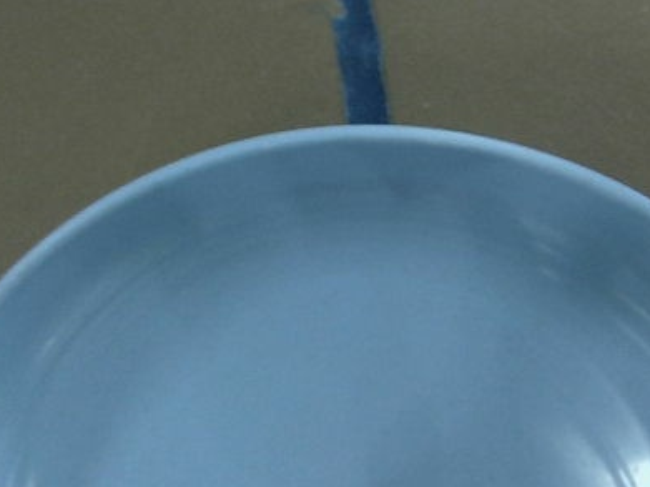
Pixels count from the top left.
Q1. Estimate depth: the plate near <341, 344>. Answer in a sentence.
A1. Seen from the camera, the plate near <341, 344> lies at a depth of 7 in.

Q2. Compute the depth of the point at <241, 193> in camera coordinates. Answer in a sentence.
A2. From where the picture was taken, the point at <241, 193> is about 6 in away.

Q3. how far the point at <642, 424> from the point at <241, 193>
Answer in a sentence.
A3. The point at <642, 424> and the point at <241, 193> sit about 4 in from each other.

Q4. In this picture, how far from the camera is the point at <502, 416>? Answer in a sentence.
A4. The depth of the point at <502, 416> is 6 in.

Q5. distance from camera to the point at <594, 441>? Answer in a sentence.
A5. The distance between the camera and the point at <594, 441> comes out to 6 in.

